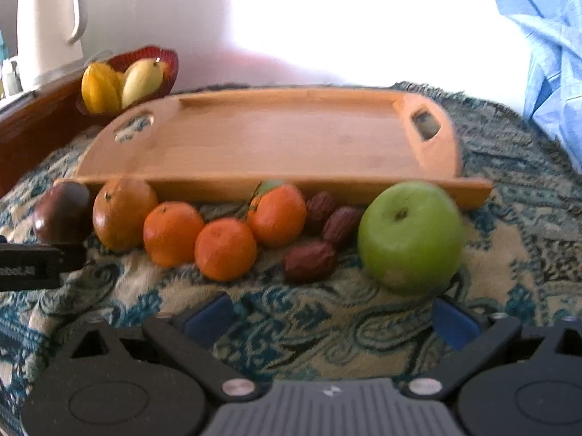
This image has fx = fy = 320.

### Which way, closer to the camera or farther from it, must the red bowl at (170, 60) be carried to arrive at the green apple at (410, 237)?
closer

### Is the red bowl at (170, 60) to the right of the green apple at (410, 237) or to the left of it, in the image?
left

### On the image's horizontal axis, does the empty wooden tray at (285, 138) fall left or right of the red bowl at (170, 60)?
right

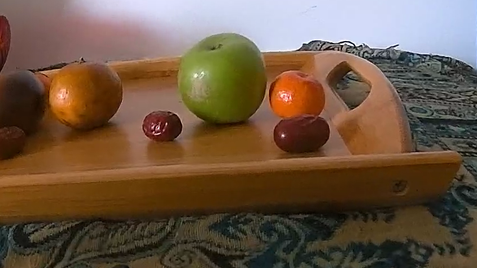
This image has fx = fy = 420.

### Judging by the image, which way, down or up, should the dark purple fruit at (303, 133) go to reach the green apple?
up

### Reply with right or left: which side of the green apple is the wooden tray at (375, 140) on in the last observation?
right

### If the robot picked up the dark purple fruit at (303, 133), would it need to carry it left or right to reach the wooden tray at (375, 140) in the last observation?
right

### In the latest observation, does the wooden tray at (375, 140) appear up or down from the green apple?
down

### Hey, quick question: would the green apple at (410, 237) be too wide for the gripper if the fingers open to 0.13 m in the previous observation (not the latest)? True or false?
false

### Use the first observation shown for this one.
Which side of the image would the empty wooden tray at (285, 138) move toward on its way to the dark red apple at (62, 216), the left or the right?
left

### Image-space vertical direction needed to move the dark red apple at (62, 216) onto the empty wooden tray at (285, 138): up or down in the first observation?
up

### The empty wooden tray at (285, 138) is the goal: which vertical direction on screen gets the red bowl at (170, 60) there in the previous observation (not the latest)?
down

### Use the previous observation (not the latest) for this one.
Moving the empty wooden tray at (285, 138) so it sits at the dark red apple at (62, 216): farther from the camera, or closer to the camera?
closer

